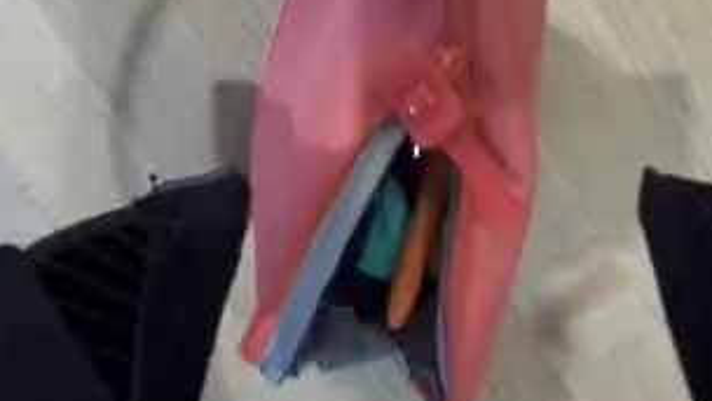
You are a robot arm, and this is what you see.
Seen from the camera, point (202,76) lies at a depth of 33.6 centimetres.
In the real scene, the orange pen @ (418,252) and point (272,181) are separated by 6.1 centimetres, point to point.
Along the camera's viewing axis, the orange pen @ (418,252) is 30.2 centimetres out.
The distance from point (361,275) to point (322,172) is 7.7 centimetres.
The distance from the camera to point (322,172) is 25.3 centimetres.
